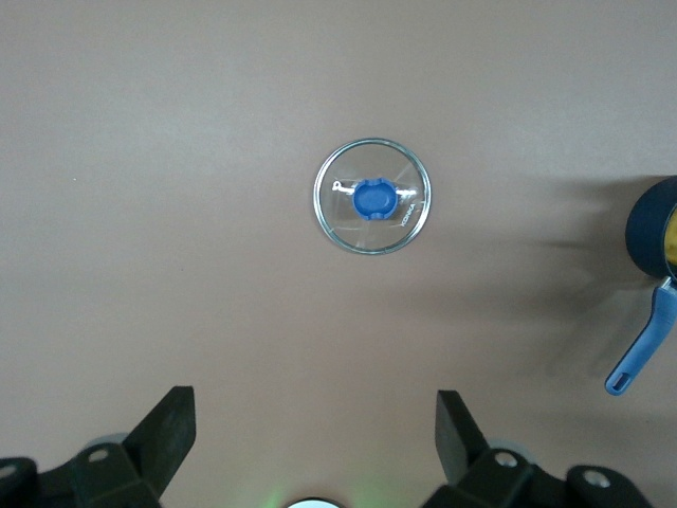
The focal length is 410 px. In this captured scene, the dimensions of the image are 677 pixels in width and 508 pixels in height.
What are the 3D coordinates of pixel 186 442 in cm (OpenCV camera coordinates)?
(-5.5, 6.5, 14.3)

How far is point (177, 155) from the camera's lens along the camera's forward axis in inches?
23.73

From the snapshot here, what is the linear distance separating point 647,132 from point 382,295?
45.5 cm

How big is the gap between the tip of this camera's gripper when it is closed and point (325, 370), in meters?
0.52

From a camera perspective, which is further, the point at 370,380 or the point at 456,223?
the point at 370,380

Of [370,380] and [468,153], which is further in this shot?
[370,380]

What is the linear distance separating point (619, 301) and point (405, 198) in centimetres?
37.8

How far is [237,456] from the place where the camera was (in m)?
0.70

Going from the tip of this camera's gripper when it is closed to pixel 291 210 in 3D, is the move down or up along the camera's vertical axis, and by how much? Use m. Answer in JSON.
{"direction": "up", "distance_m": 0.135}

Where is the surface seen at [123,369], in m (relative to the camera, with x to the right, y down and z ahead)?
(-0.359, 0.183, 0.669)

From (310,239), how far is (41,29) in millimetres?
477

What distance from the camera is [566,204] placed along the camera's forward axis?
613 mm

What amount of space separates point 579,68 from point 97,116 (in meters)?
0.69

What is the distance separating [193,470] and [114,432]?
14.8 centimetres

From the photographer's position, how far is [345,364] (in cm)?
66.6

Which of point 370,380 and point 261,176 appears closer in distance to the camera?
point 261,176

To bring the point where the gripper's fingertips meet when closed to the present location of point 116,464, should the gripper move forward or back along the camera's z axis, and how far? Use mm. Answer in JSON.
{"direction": "back", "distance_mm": 61}

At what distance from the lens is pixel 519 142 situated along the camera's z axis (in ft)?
1.96

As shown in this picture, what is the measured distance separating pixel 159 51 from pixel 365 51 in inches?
11.49

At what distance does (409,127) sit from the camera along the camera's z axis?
0.59 metres

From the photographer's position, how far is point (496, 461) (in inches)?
4.11

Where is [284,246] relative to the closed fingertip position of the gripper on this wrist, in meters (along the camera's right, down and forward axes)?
(-0.078, -0.081, 0.464)

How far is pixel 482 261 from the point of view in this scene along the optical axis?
631 mm

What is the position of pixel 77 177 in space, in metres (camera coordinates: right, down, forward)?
(-0.396, -0.122, 0.609)

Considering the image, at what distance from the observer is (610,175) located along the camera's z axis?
60.4 centimetres
